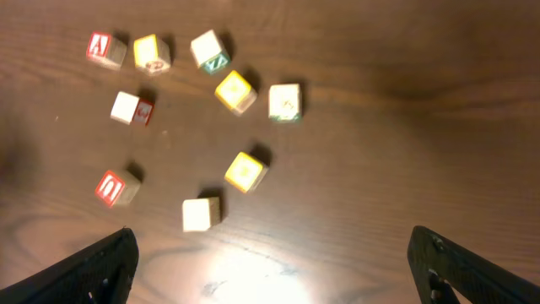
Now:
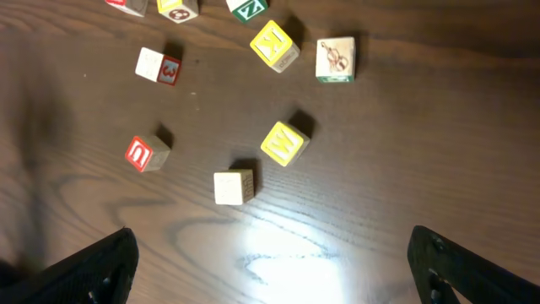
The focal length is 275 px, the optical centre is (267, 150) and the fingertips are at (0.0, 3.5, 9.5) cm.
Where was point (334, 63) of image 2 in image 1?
[284, 104]
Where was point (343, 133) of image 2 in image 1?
[296, 162]
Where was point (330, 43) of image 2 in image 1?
[280, 88]
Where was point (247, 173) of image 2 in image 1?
[214, 200]
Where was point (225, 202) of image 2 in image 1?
[193, 228]
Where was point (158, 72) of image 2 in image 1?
[133, 112]
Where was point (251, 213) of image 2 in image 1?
[217, 238]
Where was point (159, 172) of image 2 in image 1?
[128, 206]
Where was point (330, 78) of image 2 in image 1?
[282, 116]
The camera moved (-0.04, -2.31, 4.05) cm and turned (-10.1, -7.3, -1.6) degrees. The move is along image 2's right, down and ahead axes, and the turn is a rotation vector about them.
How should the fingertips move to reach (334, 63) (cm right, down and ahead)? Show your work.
In image 1: (284, 104)
Lens distortion: small
Corrected for the turn = (284, 104) rotated by (10.1, 7.3, 1.6) degrees = (323, 52)
Shift in x = 323 - 334 = -11 px
Pixels from centre = 323 - 267 = 56 px
Depth = (focal length · move right - pixels from centre · move ahead) / shift = (275 · (-0.04) - 56 · 4.05) / (-11) = (-11 - 226.8) / (-11) = -237.8 / (-11) = 21.6 cm
Right of the camera = (x - centre x) · depth / focal length = (334 - 267) · 21.6 / 275 = 5.3 cm
Down from the camera = (y - centre y) · depth / focal length = (63 - 150) · 21.6 / 275 = -6.8 cm
Offset = (right, down, depth) - fingertips = (5.3, -6.8, 21.6) - (0.0, 3.5, 9.5) = (5.3, -10.3, 12.1) cm
Between the fingers? no
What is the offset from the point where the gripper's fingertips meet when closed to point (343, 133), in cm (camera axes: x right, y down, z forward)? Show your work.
In image 1: (296, 162)
Lens distortion: small
Corrected for the turn = (296, 162) rotated by (10.1, 7.3, 1.6) degrees = (333, 114)
Shift in y = 114 - 133 = -19 px
Pixels from centre = 114 - 150 = -36 px
Depth = (focal length · move down - pixels from centre · move ahead) / shift = (275 · (-2.31) - (-36) · 4.05) / (-19) = (-635.25 - (-145.8)) / (-19) = -489.45 / (-19) = 25.8 cm
Right of the camera = (x - centre x) · depth / focal length = (343 - 267) · 25.8 / 275 = 7.1 cm
Down from the camera = (y - centre y) · depth / focal length = (133 - 150) · 25.8 / 275 = -1.6 cm
Offset = (right, down, depth) - fingertips = (7.1, -1.6, 25.8) - (0.0, 3.5, 9.5) = (7.1, -5.1, 16.3) cm
Between the fingers? no
